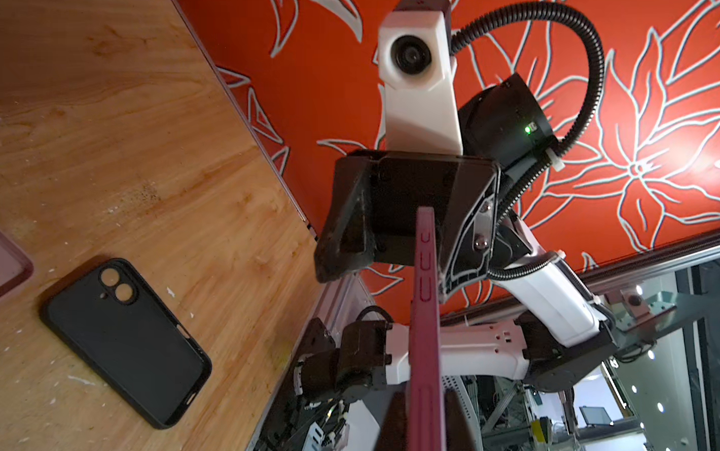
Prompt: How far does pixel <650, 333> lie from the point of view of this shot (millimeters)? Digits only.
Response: 567

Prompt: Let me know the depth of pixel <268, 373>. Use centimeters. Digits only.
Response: 49.6

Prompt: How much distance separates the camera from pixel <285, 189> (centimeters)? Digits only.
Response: 73.7

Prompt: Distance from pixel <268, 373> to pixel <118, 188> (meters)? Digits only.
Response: 0.273

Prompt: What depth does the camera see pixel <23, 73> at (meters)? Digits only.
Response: 0.361

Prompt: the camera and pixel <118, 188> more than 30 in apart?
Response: no

